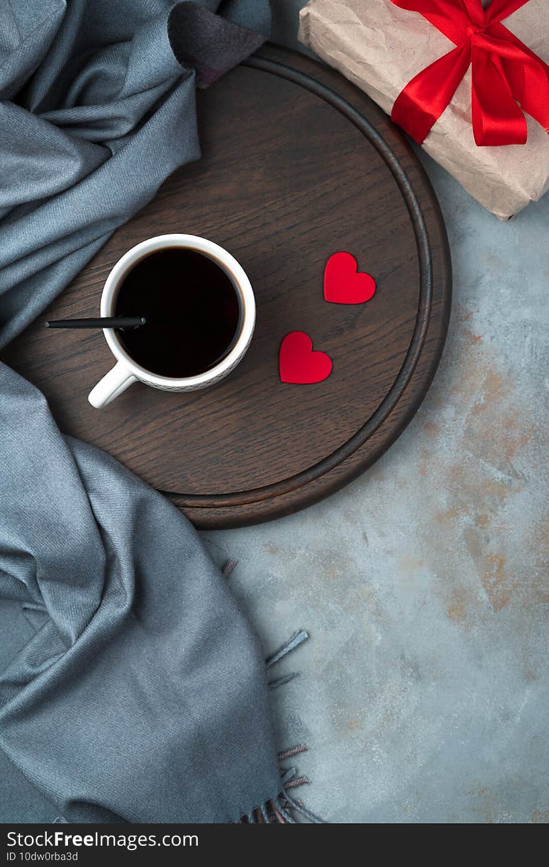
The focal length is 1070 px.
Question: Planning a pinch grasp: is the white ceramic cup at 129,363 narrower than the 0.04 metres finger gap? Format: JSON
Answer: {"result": false}

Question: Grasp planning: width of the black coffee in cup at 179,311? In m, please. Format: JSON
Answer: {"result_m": 0.074}

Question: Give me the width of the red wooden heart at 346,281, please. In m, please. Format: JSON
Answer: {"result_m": 0.034}

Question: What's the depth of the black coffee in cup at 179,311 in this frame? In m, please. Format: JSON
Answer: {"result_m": 0.623}

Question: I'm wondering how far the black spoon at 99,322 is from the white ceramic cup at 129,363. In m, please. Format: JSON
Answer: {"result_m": 0.028}

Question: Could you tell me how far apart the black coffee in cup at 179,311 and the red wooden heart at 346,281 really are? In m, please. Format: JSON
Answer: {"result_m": 0.108}

